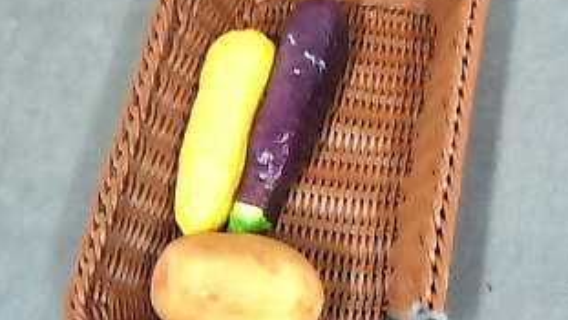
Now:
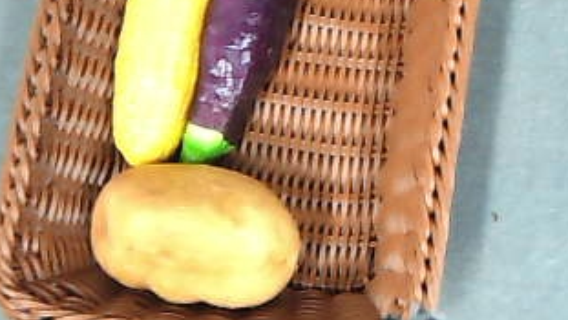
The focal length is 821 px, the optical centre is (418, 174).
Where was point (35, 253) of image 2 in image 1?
[103, 303]
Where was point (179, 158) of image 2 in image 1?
[227, 229]
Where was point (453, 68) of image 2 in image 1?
[452, 153]
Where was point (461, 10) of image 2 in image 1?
[457, 109]
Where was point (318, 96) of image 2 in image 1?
[341, 186]
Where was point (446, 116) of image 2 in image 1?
[446, 190]
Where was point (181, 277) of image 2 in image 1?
[225, 318]
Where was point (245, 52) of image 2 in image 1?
[284, 145]
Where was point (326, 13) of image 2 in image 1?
[349, 122]
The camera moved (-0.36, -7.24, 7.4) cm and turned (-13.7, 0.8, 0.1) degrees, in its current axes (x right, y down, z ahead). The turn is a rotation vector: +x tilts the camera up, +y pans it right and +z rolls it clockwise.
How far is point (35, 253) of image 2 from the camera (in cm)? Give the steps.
In image 1: (103, 303)
Lens distortion: small
Corrected for the turn = (103, 303) rotated by (13.7, -0.8, -0.1) degrees = (93, 106)
Shift in y = 106 − 253 = -147 px
Pixels from centre = 106 − 174 = -68 px
Depth = (focal length × move down − pixels from centre × move ahead) / shift = (821 × (-7.24) − (-68) × 7.4) / (-147) = (-5944.04 − (-503.2)) / (-147) = -5440.84 / (-147) = 37.0 cm
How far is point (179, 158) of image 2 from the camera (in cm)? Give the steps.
In image 1: (227, 229)
Lens distortion: small
Corrected for the turn = (227, 229) rotated by (13.7, -0.8, -0.1) degrees = (212, 31)
Shift in y = 31 − 158 = -127 px
Pixels from centre = 31 − 174 = -143 px
Depth = (focal length × move down − pixels from centre × move ahead) / shift = (821 × (-7.24) − (-143) × 7.4) / (-127) = (-5944.04 − (-1058.2)) / (-127) = -4885.84 / (-127) = 38.5 cm
